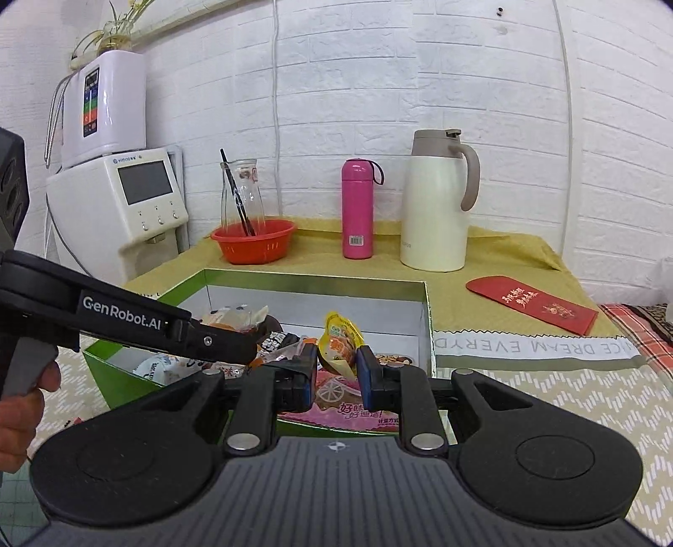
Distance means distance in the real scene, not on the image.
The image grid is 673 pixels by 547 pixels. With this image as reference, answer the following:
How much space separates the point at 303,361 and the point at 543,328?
36.5cm

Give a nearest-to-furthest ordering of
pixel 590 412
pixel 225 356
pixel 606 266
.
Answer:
pixel 225 356, pixel 590 412, pixel 606 266

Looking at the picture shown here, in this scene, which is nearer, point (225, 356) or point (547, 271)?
point (225, 356)

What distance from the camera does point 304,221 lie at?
71.2cm

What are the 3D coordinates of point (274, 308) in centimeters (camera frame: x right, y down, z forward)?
(-7.7, 4.1, 37.4)

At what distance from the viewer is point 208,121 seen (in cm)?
69.1

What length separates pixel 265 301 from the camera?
37.5 centimetres

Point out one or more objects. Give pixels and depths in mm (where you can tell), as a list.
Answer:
- white appliance (122,202): 572 mm
- small yellow snack packet (338,341)

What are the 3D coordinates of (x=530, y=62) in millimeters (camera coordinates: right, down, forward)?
(413, -453, 462)

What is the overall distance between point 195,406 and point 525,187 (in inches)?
27.52

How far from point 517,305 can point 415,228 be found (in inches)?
9.28

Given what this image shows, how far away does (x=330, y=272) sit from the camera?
56.8 centimetres

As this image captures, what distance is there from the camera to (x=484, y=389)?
0.248ft

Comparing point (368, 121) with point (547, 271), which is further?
point (368, 121)

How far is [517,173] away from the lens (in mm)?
562

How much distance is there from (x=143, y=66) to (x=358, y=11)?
56.7cm

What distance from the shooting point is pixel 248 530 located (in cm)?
3.4

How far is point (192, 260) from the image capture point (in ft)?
2.117
